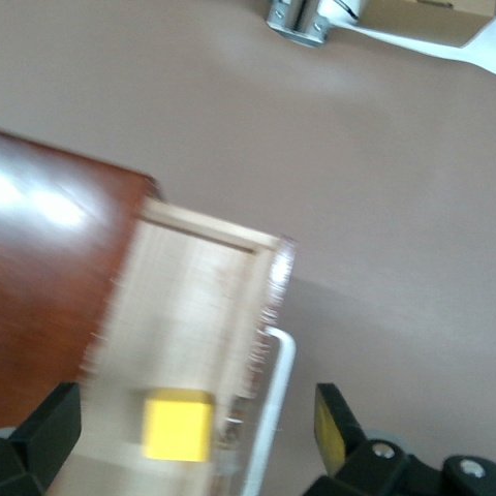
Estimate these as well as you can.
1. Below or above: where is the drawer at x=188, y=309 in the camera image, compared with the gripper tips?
Above.
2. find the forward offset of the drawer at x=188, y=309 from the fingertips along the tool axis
23.0 cm.
